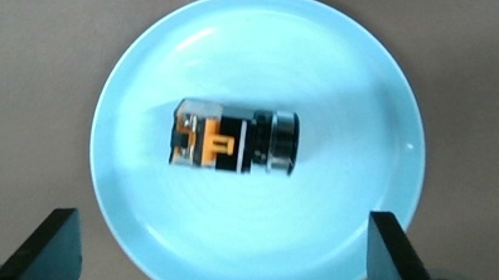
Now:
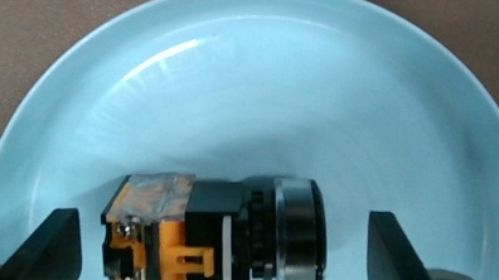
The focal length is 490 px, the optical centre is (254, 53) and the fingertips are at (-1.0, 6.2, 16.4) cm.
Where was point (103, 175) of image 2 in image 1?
[169, 97]
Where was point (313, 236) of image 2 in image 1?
[290, 144]
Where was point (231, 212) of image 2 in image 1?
[247, 119]
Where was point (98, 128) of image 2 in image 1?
[170, 68]
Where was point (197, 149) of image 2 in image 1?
[227, 88]
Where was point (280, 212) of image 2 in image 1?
[274, 128]
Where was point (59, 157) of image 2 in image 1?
[145, 81]
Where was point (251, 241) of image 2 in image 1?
[256, 138]
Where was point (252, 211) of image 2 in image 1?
[258, 123]
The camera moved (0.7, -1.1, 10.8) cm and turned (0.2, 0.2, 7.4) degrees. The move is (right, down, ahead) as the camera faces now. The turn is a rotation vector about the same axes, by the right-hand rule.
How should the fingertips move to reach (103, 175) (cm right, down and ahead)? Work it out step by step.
Match in image 1: (169, 97)
Lens distortion: small
Without the rotation = (169, 97) rotated by (-0.2, -0.2, -7.4) degrees = (174, 109)
Shift in x = 174 - 103 = 71 px
Pixels from centre = 174 - 254 = -80 px
Depth = (focal length × move right - pixels from centre × move ahead) / shift = (490 × 0.7 - (-80) × 10.8) / 71 = (343 - (-864)) / 71 = 1207 / 71 = 17.0 cm
Right of the camera = (x - centre x) × depth / focal length = (103 - 254) × 17.0 / 490 = -5.2 cm
Down from the camera = (y - centre y) × depth / focal length = (175 - 53) × 17.0 / 490 = 4.2 cm
Offset = (right, down, depth) - fingertips = (-5.2, 4.2, 17.0) - (-1.0, 6.2, 16.4) = (-4.2, -2.0, 0.6) cm
Between the fingers? no
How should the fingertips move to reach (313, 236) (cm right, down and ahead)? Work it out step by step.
Match in image 1: (290, 144)
Lens distortion: small
Without the rotation = (290, 144) rotated by (-0.2, -0.2, -7.4) degrees = (300, 140)
Shift in y = 140 - 236 = -96 px
Pixels from centre = 140 - 53 = 87 px
Depth = (focal length × move down - pixels from centre × move ahead) / shift = (490 × (-1.1) - 87 × 10.8) / (-96) = (-539 - 939.6) / (-96) = -1478.6 / (-96) = 15.4 cm
Right of the camera = (x - centre x) × depth / focal length = (313 - 254) × 15.4 / 490 = 1.9 cm
Down from the camera = (y - centre y) × depth / focal length = (236 - 53) × 15.4 / 490 = 5.8 cm
Offset = (right, down, depth) - fingertips = (1.9, 5.8, 15.4) - (-1.0, 6.2, 16.4) = (2.9, -0.4, -1.0) cm
Between the fingers? maybe
